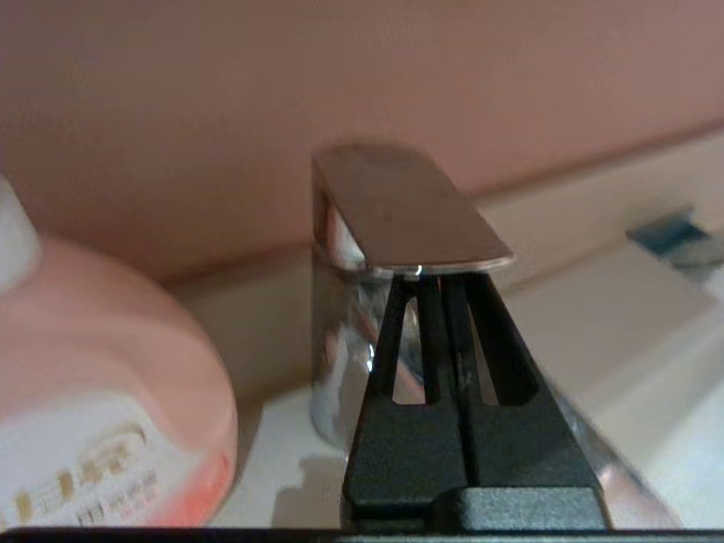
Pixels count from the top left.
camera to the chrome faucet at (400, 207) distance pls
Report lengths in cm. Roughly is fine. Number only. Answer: 14
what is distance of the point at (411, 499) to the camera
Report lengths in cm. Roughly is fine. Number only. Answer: 7
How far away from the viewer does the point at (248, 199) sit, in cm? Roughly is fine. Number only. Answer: 23
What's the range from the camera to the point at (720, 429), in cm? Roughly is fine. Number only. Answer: 33
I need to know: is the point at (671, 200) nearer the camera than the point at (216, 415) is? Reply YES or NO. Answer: NO
